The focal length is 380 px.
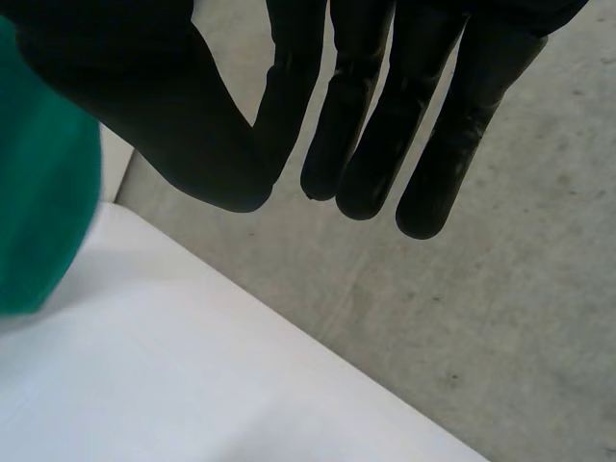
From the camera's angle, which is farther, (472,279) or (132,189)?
(132,189)

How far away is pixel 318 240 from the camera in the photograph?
0.67 metres

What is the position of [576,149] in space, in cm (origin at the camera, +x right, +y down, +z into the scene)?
(37.3, -10.7, 51.5)

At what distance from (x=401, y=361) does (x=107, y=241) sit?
0.53 m

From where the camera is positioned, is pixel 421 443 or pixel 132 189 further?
pixel 132 189

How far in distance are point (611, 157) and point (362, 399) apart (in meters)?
0.48

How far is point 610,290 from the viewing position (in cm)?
49.5

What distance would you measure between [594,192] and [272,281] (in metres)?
0.51

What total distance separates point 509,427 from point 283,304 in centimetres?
39.5

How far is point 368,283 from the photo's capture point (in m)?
0.63

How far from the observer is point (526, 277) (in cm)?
53.5

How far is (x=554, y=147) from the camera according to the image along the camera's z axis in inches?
20.68

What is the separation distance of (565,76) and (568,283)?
28.7 cm

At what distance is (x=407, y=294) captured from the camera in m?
0.60

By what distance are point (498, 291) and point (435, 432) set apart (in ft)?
0.75

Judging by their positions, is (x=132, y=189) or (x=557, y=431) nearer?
(x=557, y=431)

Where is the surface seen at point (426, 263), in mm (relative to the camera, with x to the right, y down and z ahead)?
(191, 55, 591)

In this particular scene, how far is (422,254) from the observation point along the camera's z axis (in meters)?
0.59

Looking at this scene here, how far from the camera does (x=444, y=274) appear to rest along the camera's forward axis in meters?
0.58

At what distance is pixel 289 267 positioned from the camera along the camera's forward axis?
2.265 feet

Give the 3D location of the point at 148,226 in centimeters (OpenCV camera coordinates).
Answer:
(-33.4, -0.3, 81.2)
